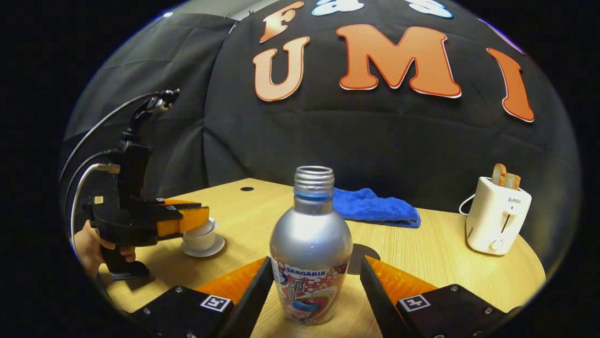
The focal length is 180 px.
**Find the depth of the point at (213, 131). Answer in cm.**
The point at (213, 131) sits about 76.4 centimetres away.

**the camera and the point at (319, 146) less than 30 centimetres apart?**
No

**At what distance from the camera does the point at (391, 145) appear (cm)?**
I'd say 41.8 centimetres.

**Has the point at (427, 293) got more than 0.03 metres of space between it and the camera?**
Yes

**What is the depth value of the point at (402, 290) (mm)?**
Roughly 71 millimetres.

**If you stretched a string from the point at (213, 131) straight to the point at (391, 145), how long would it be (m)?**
Roughly 0.757 metres.

